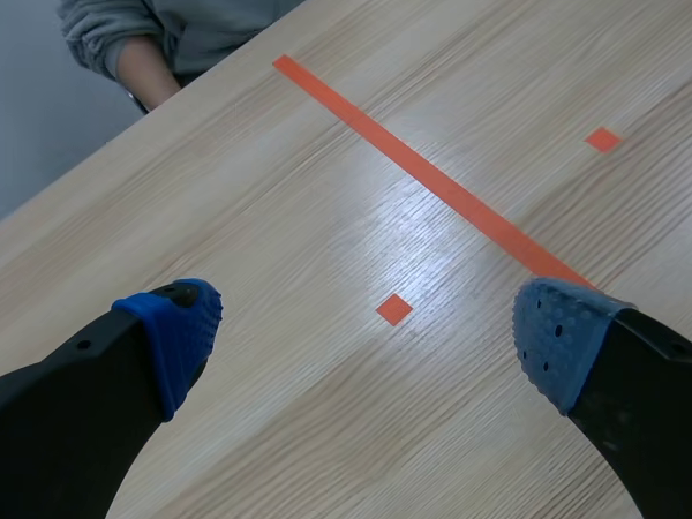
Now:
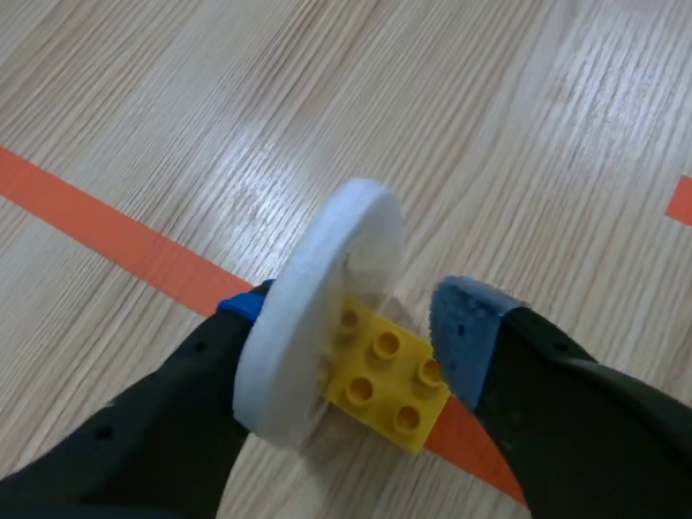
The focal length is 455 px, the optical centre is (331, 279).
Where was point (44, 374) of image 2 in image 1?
[247, 137]
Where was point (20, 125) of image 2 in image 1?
[258, 41]
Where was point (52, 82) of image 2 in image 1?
[277, 25]
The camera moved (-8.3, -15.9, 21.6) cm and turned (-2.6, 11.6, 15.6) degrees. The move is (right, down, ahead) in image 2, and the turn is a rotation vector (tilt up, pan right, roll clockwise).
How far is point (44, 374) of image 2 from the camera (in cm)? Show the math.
Match in image 1: (247, 137)
Lens distortion: small
With the camera's turn undone = (247, 137) rotated by (2.6, -11.6, -15.6) degrees = (103, 147)
Parallax in y = 147 - 374 = -227 px
Pixels from centre = 147 - 279 = -132 px
Depth = (focal length * move down - pixels from centre * move ahead) / parallax = (455 * (-15.9) - (-132) * 21.6) / (-227) = (-7234.5 - (-2851.2)) / (-227) = -4383.3 / (-227) = 19.3 cm
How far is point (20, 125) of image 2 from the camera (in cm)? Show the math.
Match in image 1: (258, 41)
Lens distortion: small
With the camera's turn undone = (258, 41) rotated by (2.6, -11.6, -15.6) degrees = (84, 41)
Parallax in y = 41 - 125 = -84 px
Pixels from centre = 41 - 279 = -238 px
Depth = (focal length * move down - pixels from centre * move ahead) / parallax = (455 * (-15.9) - (-238) * 21.6) / (-84) = (-7234.5 - (-5140.8)) / (-84) = -2093.7 / (-84) = 24.9 cm
